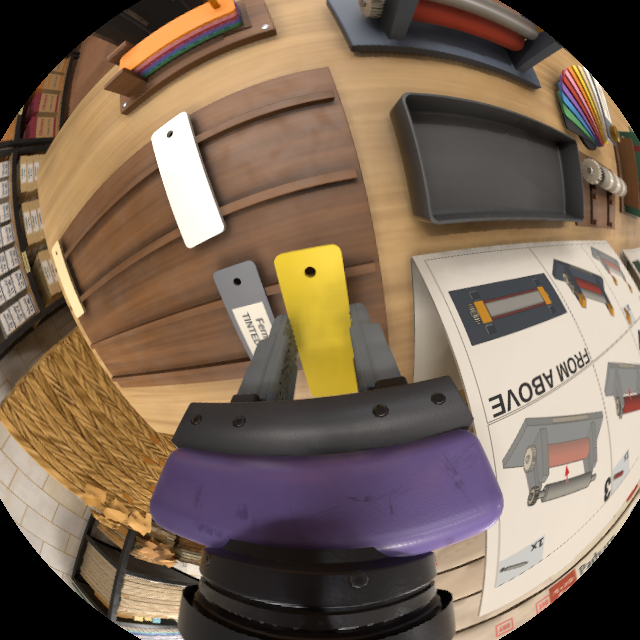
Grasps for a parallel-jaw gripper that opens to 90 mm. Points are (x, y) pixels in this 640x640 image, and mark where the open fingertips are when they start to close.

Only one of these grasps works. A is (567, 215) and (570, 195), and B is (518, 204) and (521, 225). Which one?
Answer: B

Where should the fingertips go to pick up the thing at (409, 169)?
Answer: [[516, 202], [518, 228]]

